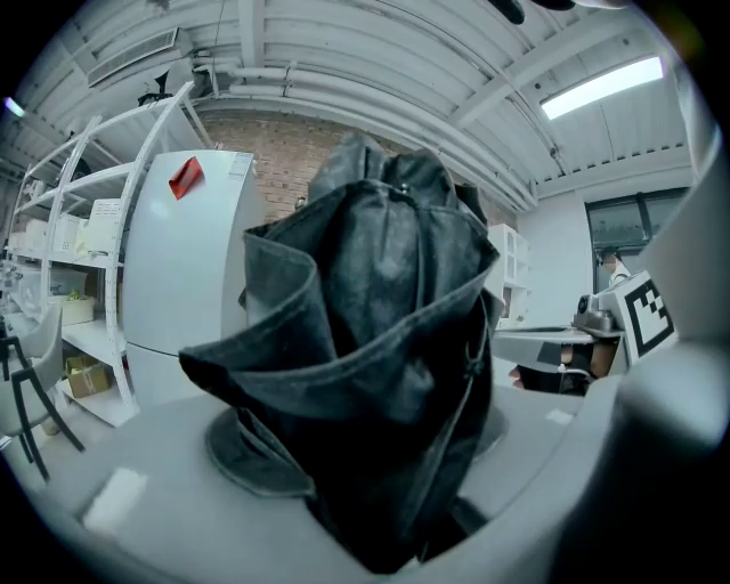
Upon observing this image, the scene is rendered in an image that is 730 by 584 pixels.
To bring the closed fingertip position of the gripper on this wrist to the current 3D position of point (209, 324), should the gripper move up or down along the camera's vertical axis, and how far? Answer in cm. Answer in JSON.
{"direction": "down", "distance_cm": 7.5}

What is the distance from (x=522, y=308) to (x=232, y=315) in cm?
296.9

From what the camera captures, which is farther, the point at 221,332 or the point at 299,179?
the point at 299,179

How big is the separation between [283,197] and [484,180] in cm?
236.4

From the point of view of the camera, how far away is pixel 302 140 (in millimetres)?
1139

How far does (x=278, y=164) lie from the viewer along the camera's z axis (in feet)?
3.584

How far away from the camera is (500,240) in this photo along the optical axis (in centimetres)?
162.8

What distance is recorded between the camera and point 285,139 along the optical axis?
1.091 meters

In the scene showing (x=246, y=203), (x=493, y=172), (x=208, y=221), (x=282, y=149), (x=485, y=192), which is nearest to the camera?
(x=208, y=221)

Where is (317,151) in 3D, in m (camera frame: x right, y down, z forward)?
(-0.377, -1.162, 1.189)

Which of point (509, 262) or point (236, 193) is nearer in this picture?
point (236, 193)

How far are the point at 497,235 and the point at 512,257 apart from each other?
0.313m

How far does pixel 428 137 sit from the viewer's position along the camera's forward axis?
4.224 ft

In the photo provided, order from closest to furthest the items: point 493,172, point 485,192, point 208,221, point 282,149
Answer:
1. point 208,221
2. point 282,149
3. point 493,172
4. point 485,192

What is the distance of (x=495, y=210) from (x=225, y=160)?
3.044 meters

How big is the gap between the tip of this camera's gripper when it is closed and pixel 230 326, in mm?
790

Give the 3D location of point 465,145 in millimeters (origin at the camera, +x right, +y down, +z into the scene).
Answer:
(1027, -1442, 1263)

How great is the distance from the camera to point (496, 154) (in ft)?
5.319

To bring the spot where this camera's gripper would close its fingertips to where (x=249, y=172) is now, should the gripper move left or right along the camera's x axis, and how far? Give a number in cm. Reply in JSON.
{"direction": "left", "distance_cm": 47.3}

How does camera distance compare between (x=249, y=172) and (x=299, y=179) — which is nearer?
(x=249, y=172)

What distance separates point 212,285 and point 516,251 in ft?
8.940

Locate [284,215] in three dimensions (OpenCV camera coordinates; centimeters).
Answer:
(-57.0, -54.6, 113.6)

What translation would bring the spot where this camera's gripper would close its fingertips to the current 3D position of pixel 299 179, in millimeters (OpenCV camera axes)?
(-497, -905, 1045)

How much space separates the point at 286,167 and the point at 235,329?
122.0 centimetres

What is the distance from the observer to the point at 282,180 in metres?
1.111

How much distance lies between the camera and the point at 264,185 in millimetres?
1067

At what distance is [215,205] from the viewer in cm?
48.9
